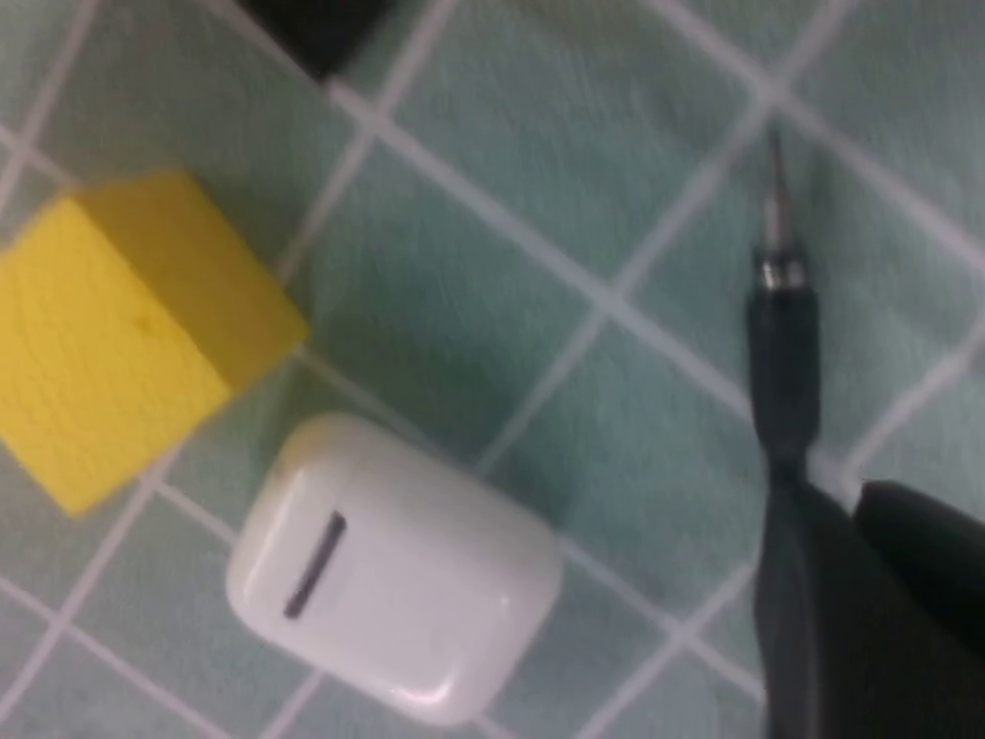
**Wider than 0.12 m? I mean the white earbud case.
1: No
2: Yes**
1

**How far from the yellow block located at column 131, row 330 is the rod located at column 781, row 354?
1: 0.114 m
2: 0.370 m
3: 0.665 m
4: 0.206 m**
1

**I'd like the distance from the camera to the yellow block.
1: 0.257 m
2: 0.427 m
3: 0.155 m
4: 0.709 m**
3

